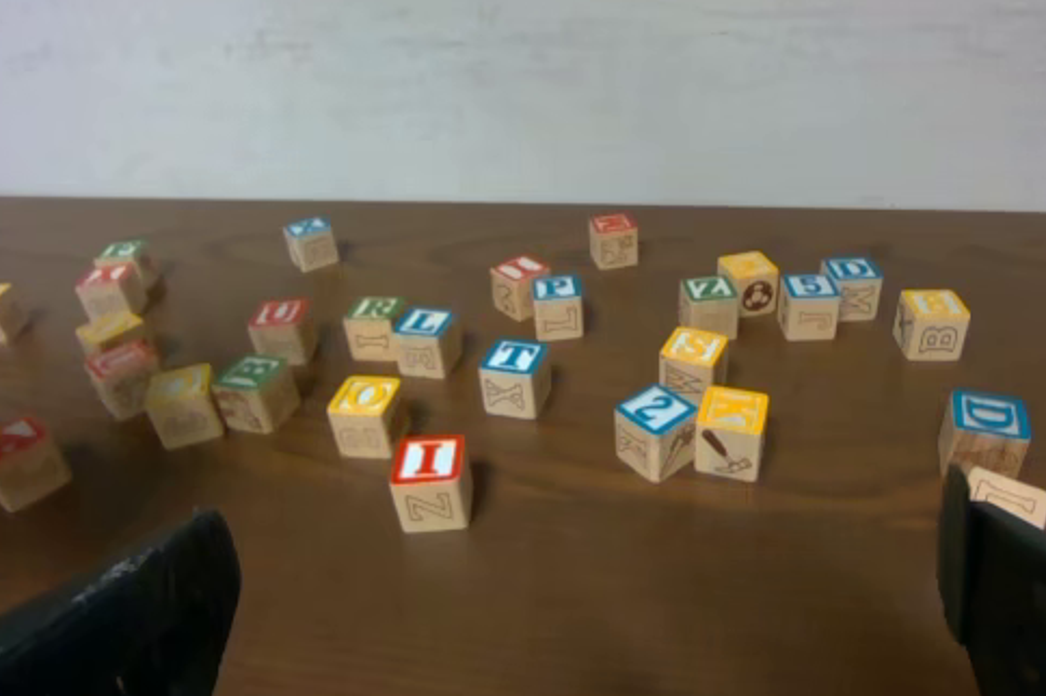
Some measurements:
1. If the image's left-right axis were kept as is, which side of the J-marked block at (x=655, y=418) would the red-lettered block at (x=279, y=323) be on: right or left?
left
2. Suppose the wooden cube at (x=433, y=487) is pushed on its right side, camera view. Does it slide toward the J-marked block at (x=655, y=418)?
no
